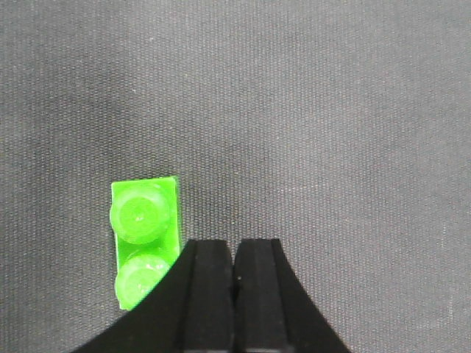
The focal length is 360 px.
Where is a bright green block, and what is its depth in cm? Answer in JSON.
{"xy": [144, 205], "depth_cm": 16.5}
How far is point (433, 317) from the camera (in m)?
0.23
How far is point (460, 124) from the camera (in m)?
0.23
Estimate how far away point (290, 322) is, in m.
0.07
